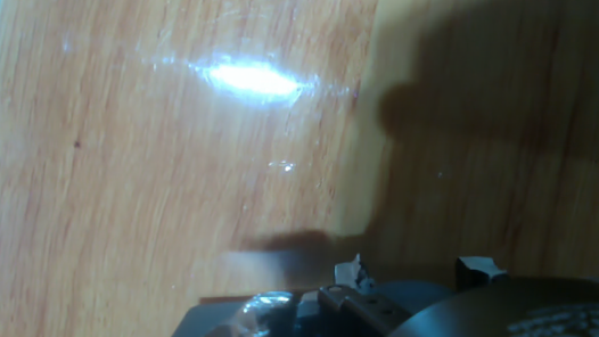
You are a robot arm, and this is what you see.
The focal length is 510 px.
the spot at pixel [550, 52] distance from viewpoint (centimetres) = 23
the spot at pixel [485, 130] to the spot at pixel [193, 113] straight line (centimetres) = 14
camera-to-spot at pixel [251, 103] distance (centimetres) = 24
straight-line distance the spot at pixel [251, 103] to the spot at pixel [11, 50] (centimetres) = 11
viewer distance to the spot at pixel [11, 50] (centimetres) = 24
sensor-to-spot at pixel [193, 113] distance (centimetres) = 24
